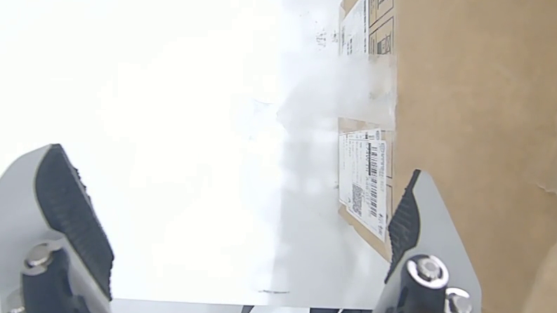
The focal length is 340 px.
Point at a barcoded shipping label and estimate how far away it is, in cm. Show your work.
Position in the image: (363, 154)
Endpoints: (362, 131), (362, 224)
Apparent size = 224 − 131 = 93 px
Real size ≈ 8.2 cm
Depth = focal length × real size ÷ apparent size = 340 × 8.2 ÷ 93 = 30.0 cm
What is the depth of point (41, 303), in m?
0.071
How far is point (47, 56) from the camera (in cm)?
38.6
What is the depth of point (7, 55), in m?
0.388
